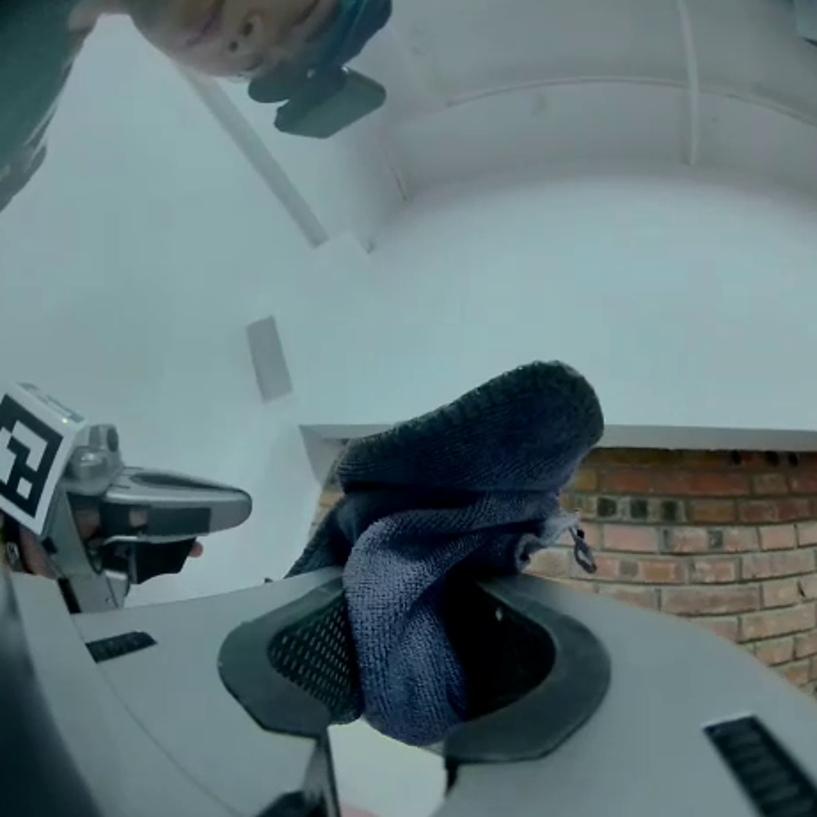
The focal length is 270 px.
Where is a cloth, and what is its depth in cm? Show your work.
Location: (457, 492)
Edge pixels: (337, 470), (513, 571)
Span in pixels = sqrt((513 - 337)^2 + (571 - 470)^2) = 203 px
Physical span: about 7.5 cm
Distance from the camera = focal length * physical span / span in pixels = 270 * 7.5 / 203 = 10.0 cm
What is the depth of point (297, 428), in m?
0.74
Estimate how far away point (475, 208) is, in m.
0.96
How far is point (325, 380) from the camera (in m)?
0.70
